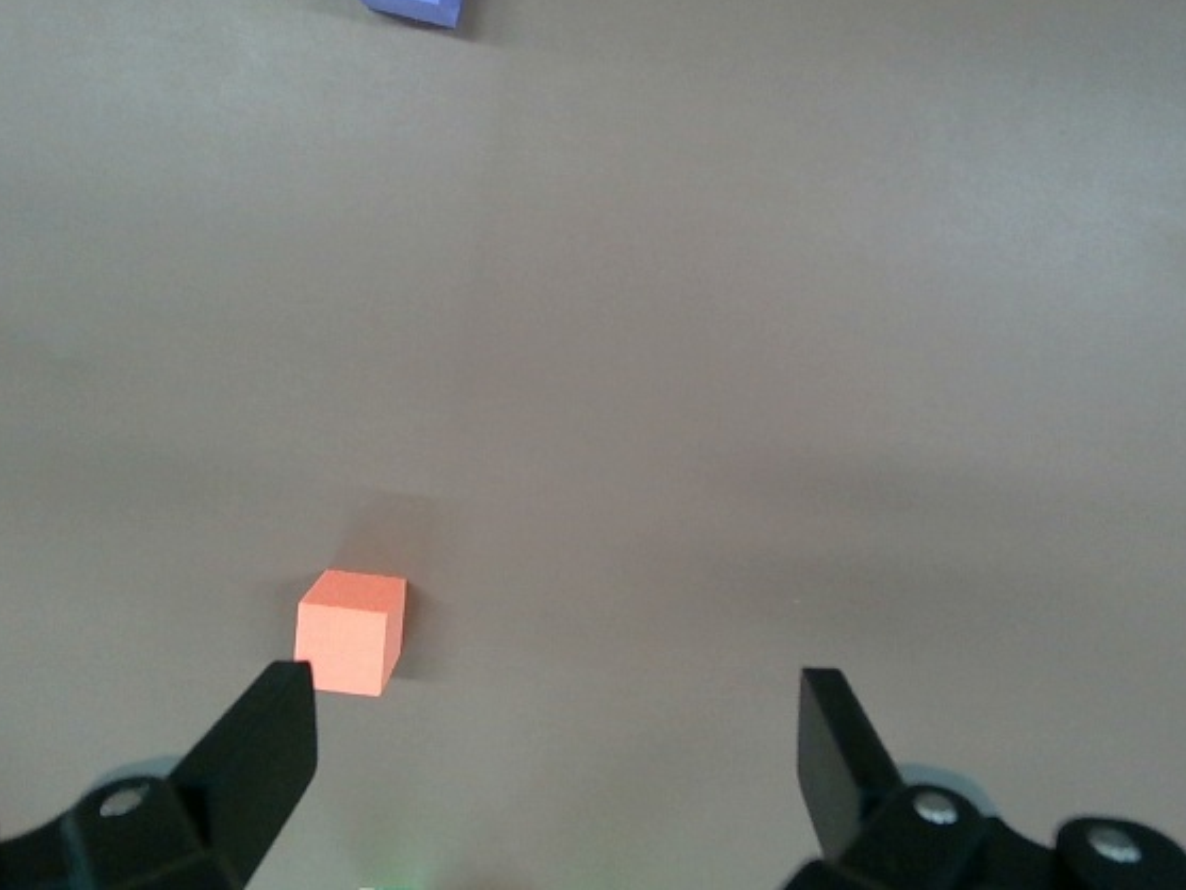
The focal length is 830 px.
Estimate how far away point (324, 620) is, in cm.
55.4
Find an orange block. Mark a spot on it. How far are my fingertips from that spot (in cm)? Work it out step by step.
Where the fingertips would meet: at (564, 682), depth ≈ 16.4 cm
Orange block: at (350, 614), depth ≈ 55.5 cm
Forward = object depth - fingertip depth = 55.5 - 16.4 = 39.1 cm
Right of the fingertips ≈ -17.0 cm
Down from the fingertips ≈ 9.7 cm
Total distance = sqrt(forward^2 + right^2 + down^2) = sqrt(39.1^2 + (-17.0)^2 + 9.7^2) = 43.7 cm
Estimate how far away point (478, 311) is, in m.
0.58
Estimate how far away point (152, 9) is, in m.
0.53
